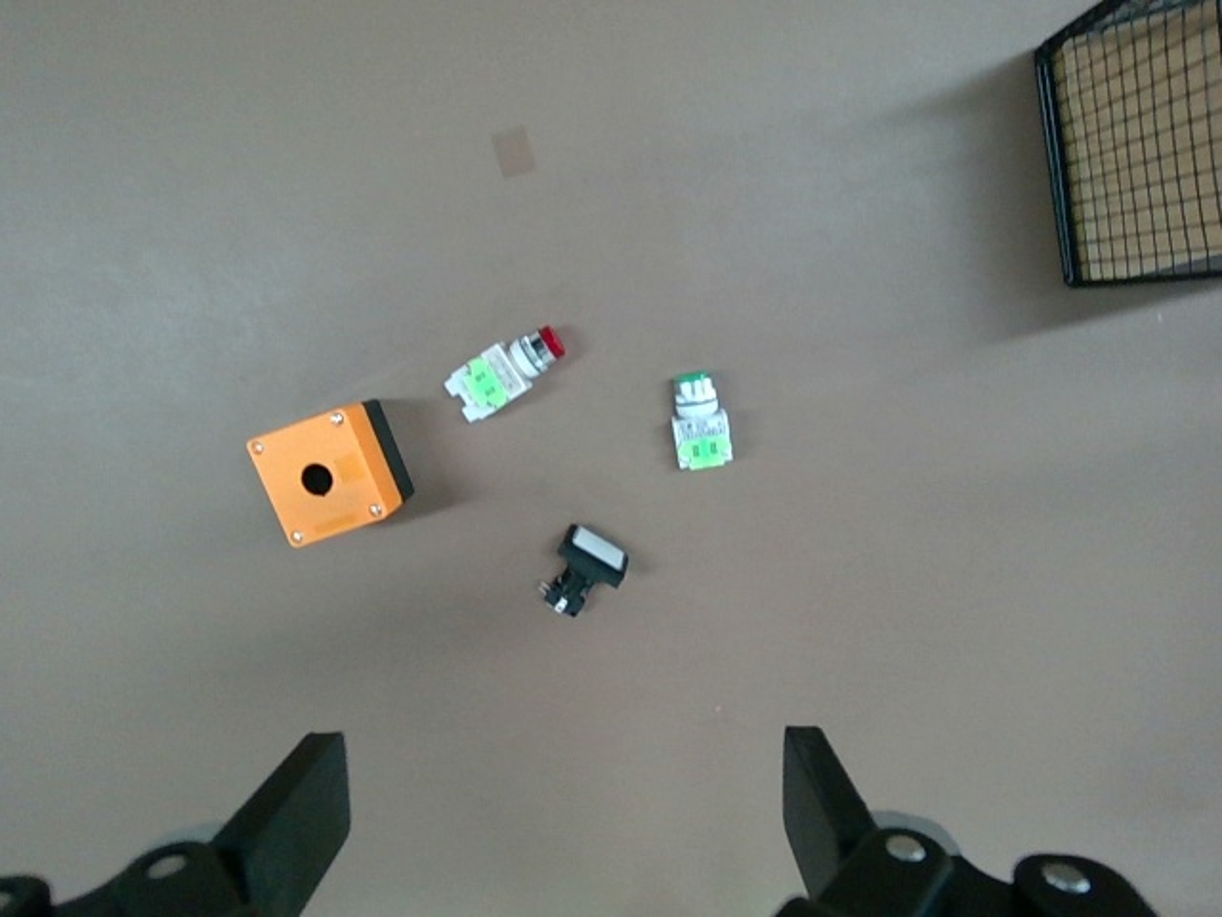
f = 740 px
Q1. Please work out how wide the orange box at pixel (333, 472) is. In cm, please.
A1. 8.9 centimeters

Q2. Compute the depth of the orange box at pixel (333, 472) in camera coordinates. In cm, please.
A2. 48.4 centimeters

